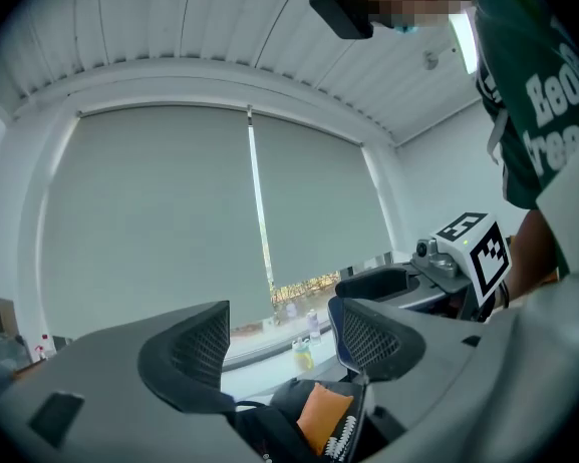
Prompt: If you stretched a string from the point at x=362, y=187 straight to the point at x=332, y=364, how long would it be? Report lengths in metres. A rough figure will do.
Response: 2.21 metres

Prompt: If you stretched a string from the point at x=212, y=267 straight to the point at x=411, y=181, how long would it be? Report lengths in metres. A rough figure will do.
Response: 4.01 metres

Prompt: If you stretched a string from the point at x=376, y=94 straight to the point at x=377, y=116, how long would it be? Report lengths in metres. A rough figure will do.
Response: 0.58 metres

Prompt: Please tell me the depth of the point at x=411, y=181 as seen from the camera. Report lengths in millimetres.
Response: 2765 millimetres

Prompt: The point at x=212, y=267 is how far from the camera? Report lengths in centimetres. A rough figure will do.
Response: 101 centimetres

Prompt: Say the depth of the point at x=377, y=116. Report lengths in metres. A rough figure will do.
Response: 2.22 metres

